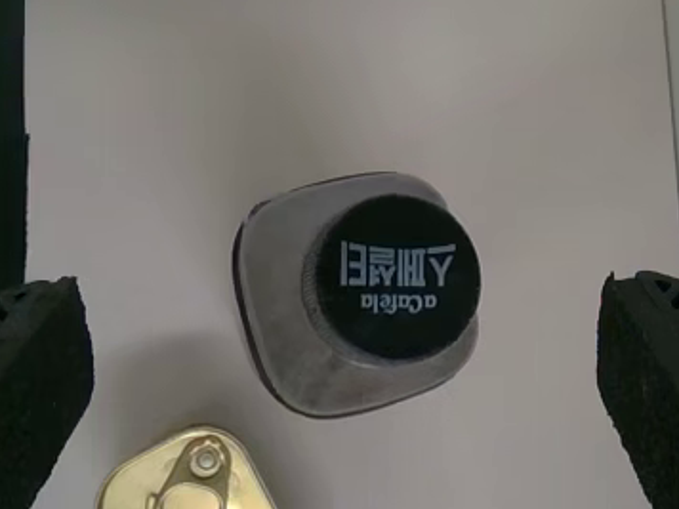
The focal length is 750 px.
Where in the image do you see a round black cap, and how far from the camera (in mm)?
[397,277], 169 mm

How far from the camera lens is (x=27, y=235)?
31.6 cm

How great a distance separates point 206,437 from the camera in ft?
0.89

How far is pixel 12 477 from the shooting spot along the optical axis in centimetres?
9.4

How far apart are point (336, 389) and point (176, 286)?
14.2 cm

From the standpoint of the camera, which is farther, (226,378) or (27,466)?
(226,378)

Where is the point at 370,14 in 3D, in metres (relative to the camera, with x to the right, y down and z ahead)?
(0.015, -0.112, 0.349)

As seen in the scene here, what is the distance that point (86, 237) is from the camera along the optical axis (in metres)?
0.32

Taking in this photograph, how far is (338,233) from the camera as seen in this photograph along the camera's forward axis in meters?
0.17

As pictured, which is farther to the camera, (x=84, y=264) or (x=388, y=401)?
(x=84, y=264)

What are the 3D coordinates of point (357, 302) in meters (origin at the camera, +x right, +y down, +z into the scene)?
(0.004, 0.011, 0.167)

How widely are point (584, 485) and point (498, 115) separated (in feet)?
0.59

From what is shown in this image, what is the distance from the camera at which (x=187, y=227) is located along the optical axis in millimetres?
326

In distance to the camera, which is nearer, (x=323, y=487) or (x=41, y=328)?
(x=41, y=328)

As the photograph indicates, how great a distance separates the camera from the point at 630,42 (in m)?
0.37

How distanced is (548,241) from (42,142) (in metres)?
0.23

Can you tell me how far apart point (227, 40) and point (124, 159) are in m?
0.07

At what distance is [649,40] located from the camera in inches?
14.64
